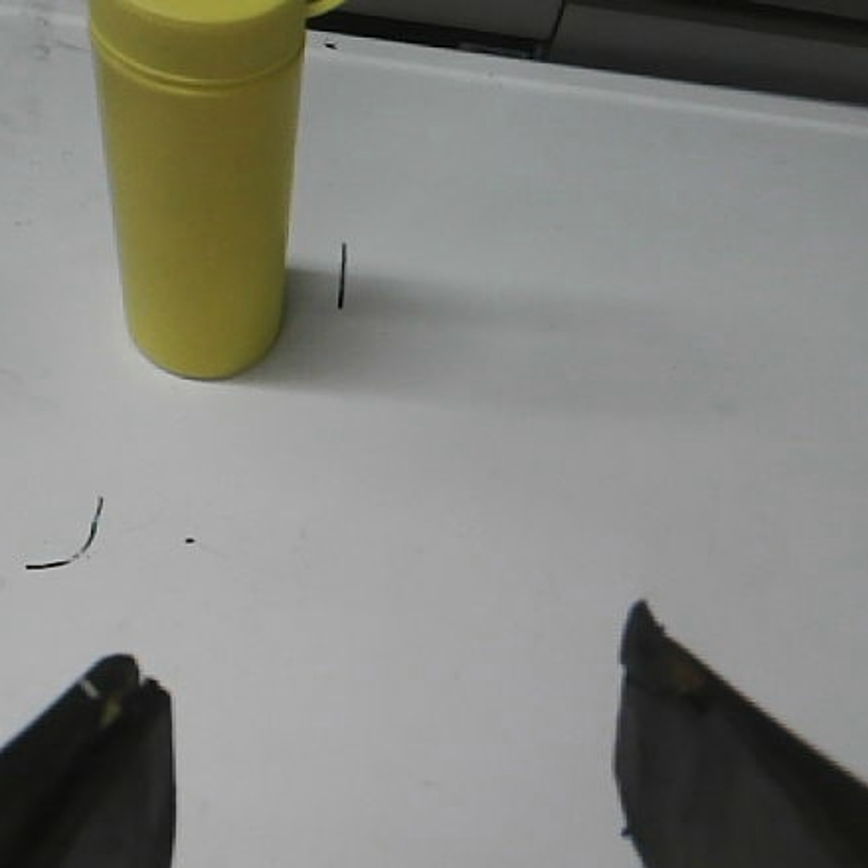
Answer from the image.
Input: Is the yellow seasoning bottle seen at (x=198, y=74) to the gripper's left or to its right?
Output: Left, as far as I can tell.
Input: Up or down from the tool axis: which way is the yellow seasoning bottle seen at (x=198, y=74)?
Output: It's up in the gripper's frame.
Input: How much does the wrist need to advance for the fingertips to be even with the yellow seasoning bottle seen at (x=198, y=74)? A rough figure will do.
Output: 19 cm ahead.
